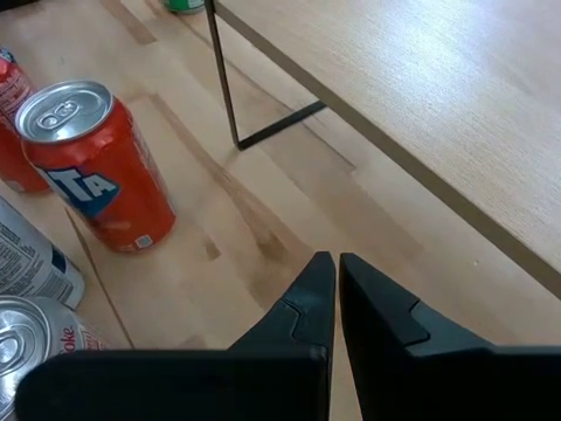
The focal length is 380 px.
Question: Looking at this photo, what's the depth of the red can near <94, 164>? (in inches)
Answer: It's 9.0 in away.

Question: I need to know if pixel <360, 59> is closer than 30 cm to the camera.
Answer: yes

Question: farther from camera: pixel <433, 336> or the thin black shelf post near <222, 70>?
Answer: Probably the thin black shelf post near <222, 70>.

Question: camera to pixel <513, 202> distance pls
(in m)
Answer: Roughly 0.147 m from the viewpoint.

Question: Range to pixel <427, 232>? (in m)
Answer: It's roughly 0.308 m from the lens.

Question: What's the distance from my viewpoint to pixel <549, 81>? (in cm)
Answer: Estimated at 18.9 cm.

